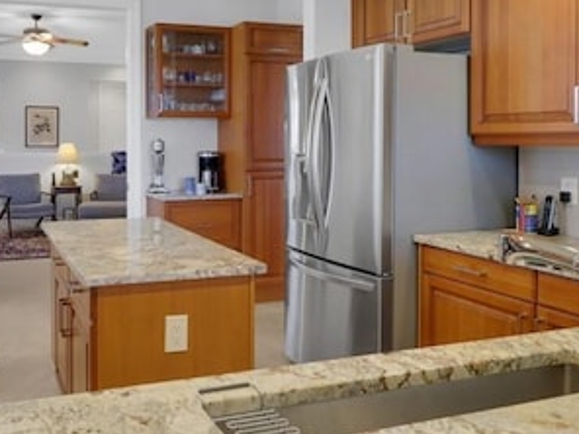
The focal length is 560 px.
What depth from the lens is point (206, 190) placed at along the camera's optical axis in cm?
469

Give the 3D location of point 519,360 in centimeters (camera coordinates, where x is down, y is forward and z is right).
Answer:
(25, 119, 40)

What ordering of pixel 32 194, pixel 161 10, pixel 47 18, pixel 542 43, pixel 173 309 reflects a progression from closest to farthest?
1. pixel 173 309
2. pixel 542 43
3. pixel 161 10
4. pixel 47 18
5. pixel 32 194

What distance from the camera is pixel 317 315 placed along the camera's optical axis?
304 cm

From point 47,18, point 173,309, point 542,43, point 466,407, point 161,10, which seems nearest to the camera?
point 466,407

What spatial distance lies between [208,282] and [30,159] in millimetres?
7078

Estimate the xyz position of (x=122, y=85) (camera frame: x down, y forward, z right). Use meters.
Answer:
(-2.20, 8.83, -2.79)

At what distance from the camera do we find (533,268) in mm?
2338

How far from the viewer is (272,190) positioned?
4698mm

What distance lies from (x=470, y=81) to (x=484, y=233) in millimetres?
716

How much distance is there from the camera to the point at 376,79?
8.59ft

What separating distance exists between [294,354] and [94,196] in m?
5.77

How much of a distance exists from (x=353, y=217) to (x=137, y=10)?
9.32 feet

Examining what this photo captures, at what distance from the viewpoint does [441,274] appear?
106 inches

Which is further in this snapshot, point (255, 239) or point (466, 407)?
point (255, 239)

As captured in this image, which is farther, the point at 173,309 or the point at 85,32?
the point at 85,32

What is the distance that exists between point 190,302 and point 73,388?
719 mm

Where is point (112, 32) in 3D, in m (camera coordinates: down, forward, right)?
(-2.41, 6.78, -2.30)

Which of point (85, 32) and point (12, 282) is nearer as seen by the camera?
point (12, 282)

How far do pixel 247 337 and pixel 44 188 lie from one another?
23.0ft

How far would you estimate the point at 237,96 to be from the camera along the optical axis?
459 cm

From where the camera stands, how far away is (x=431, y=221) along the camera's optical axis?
9.16ft

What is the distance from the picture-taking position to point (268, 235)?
4702mm
